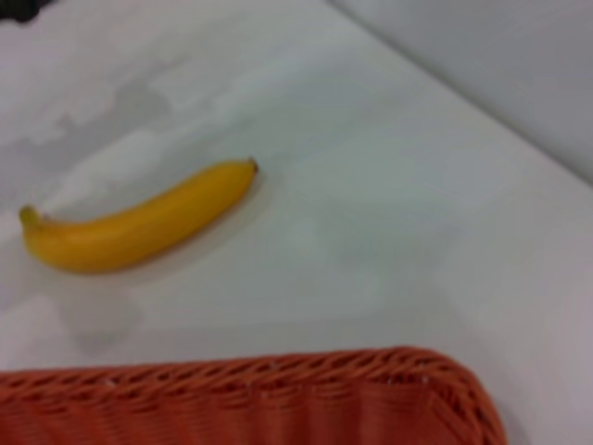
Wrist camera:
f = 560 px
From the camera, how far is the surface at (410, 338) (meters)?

0.327

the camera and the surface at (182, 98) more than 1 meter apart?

no

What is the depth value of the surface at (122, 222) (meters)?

0.363

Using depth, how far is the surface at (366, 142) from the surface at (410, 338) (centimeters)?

16.7

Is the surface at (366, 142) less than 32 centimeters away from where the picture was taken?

no

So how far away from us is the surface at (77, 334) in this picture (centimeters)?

35.6

